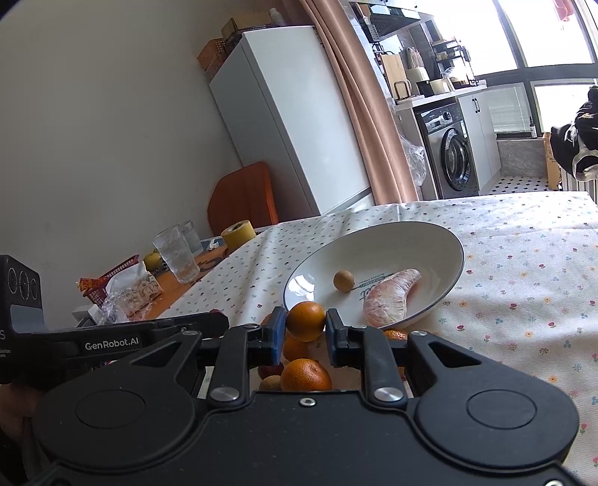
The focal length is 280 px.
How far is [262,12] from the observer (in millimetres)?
965

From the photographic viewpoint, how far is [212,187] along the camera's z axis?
139.2 cm

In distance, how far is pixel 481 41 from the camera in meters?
1.635

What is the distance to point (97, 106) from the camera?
0.967 m

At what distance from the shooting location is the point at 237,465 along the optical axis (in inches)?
1.43

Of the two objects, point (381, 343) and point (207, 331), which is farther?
point (207, 331)

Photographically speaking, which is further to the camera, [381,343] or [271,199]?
[271,199]

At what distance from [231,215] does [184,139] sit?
481mm

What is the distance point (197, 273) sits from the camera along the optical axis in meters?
0.604

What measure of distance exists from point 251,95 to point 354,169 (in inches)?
22.10

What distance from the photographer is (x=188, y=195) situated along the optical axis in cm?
132.5

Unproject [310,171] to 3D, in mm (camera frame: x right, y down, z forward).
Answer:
(14, -302, 1083)

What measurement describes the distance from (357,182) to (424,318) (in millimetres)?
1053

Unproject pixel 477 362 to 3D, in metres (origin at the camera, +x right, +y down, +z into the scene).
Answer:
(0.049, 0.033, 0.065)

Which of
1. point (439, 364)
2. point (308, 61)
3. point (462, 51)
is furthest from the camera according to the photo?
point (462, 51)

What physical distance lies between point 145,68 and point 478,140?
7.660ft

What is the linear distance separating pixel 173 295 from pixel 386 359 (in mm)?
579

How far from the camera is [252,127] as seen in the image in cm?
117.1

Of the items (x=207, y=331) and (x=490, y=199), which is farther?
(x=490, y=199)

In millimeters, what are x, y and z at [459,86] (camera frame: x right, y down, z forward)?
(1284, -1349, 1808)

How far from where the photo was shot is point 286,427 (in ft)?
0.155

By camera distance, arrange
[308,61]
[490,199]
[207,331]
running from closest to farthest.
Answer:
[207,331] < [490,199] < [308,61]

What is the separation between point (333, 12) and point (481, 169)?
5.267ft
